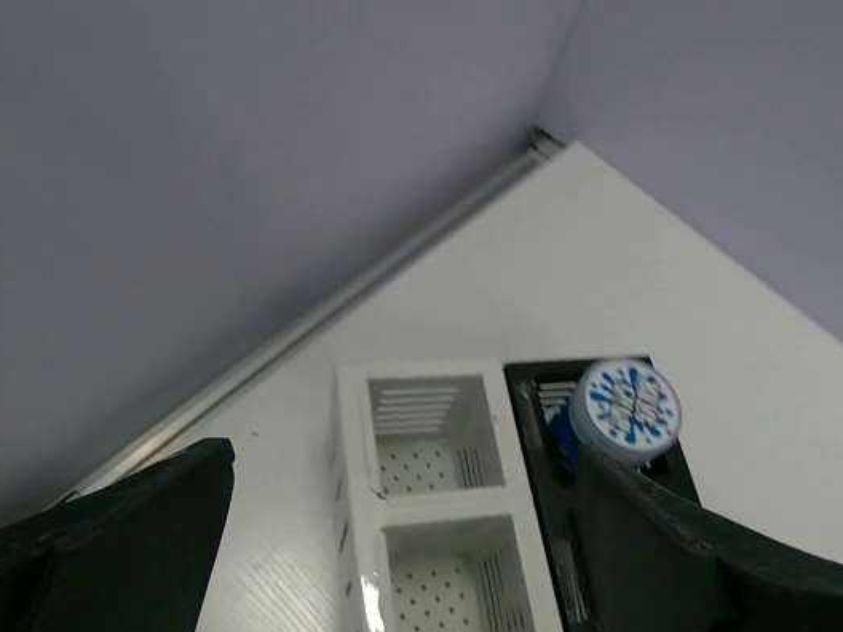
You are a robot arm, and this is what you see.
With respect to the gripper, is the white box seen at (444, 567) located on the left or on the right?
Right
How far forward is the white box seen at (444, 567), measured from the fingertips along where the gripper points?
10.2 cm
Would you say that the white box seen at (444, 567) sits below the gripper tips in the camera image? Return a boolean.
True
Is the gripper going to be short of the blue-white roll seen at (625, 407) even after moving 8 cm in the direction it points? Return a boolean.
True
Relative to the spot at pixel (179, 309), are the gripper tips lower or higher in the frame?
Lower
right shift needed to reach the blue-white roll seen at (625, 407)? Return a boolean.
True
